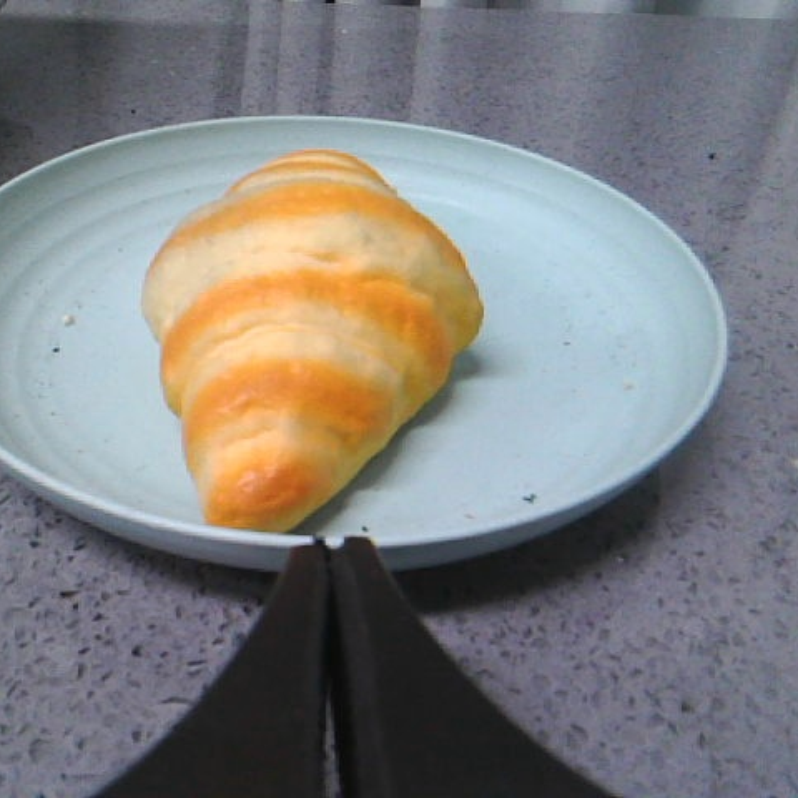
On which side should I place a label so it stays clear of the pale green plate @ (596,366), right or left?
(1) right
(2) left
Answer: 2
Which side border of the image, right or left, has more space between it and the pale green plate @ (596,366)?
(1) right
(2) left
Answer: 2
